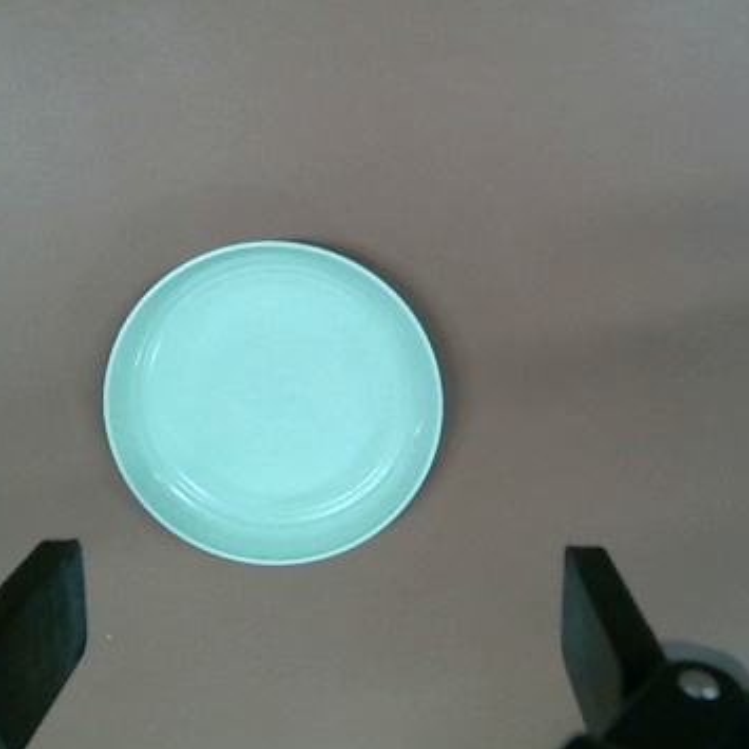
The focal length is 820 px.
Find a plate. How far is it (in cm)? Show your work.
Location: (275, 401)
Edge pixels: (104, 404), (442, 404)
Size in the image = 442 - 104 = 338 px
Physical size ≈ 19.7 cm
Distance = focal length × physical size / size in the image = 820 × 19.7 / 338 = 47.8 cm
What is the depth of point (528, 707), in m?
0.541
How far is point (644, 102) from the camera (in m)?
0.473
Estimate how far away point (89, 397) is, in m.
0.498
